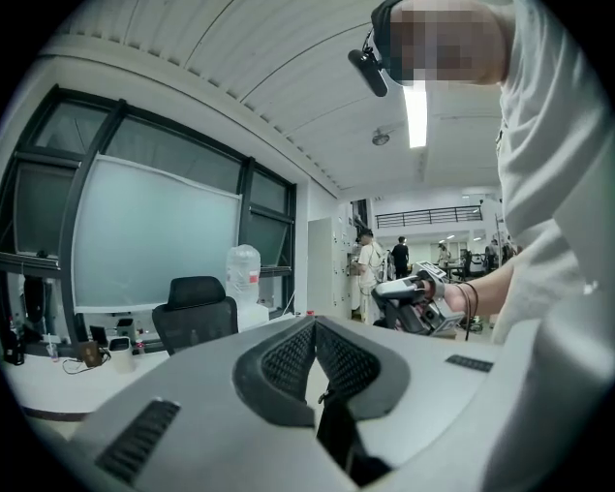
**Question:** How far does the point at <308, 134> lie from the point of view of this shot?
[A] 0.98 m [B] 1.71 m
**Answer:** [B] 1.71 m

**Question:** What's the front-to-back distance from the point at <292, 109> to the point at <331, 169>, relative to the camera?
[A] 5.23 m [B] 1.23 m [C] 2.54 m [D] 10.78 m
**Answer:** [B] 1.23 m

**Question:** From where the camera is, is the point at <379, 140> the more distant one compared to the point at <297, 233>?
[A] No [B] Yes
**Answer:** [A] No

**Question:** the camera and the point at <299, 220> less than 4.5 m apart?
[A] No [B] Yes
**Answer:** [B] Yes

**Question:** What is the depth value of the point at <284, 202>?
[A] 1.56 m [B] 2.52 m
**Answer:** [B] 2.52 m

